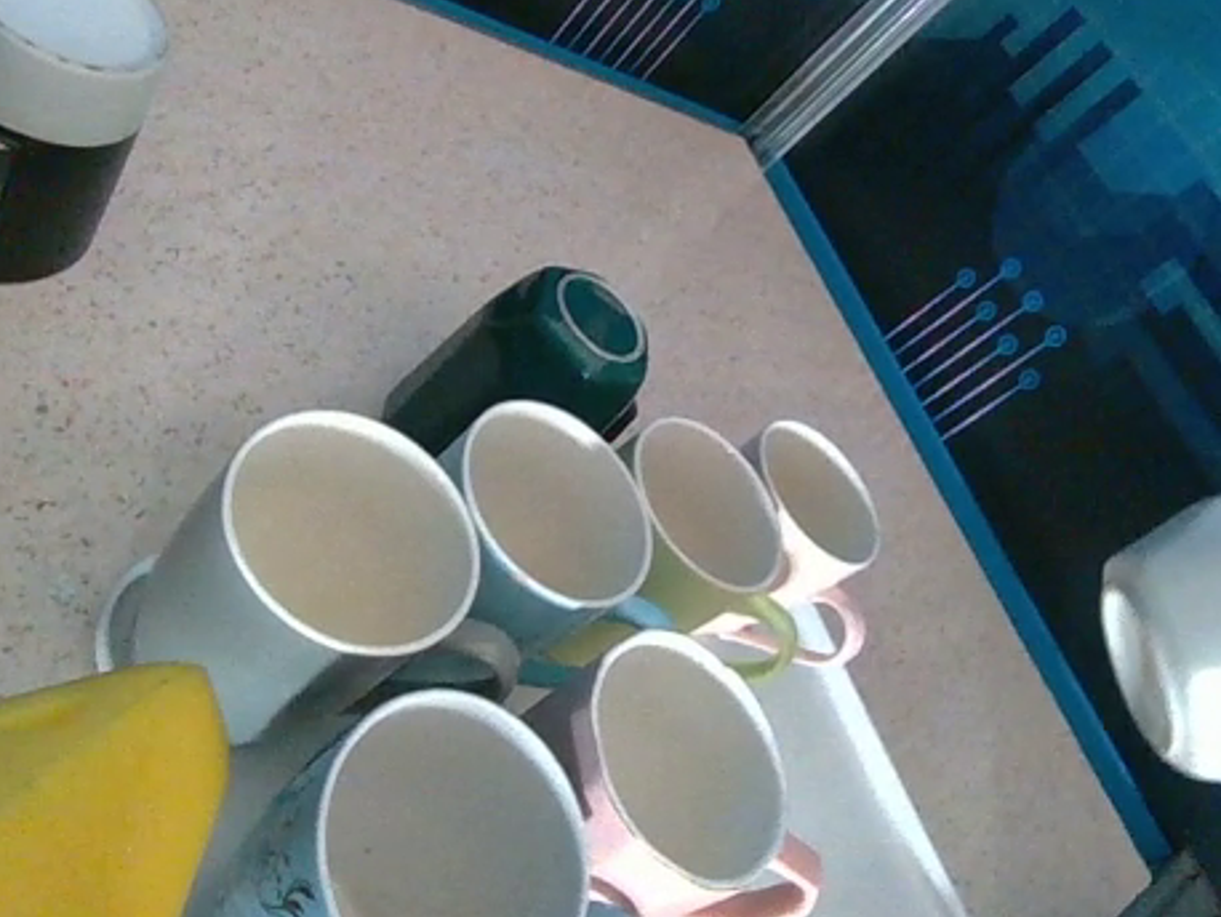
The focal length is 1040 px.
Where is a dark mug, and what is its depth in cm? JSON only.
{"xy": [555, 339], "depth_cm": 42.1}
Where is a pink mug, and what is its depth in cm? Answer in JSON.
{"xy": [662, 745], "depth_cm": 35.6}
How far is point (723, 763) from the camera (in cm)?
35.5
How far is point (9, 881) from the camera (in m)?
0.068
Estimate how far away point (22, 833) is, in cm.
6.9
